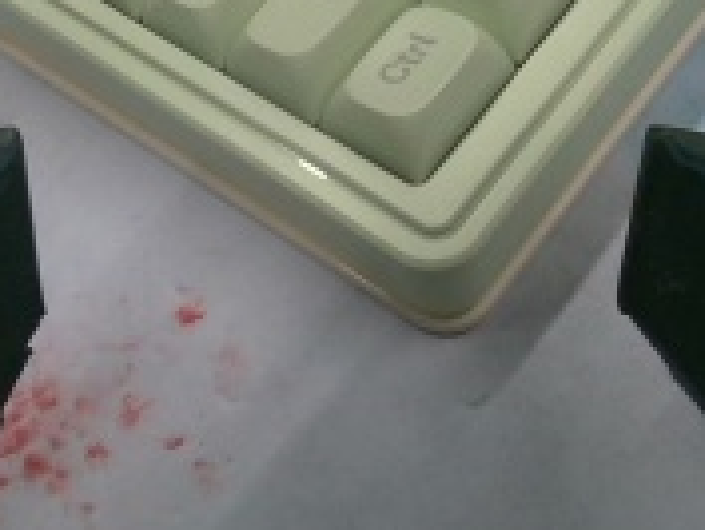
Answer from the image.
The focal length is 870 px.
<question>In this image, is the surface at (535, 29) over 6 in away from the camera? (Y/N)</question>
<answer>N.</answer>
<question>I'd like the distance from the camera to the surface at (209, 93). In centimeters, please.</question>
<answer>The surface at (209, 93) sits about 13 cm away.</answer>
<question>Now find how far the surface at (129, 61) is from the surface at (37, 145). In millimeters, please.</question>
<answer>The distance is about 39 mm.</answer>
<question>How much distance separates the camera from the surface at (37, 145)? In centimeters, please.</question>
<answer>Maybe 16 cm.</answer>
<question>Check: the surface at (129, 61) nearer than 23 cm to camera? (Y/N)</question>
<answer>Y.</answer>
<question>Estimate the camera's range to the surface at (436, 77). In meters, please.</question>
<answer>Depth: 0.11 m.</answer>
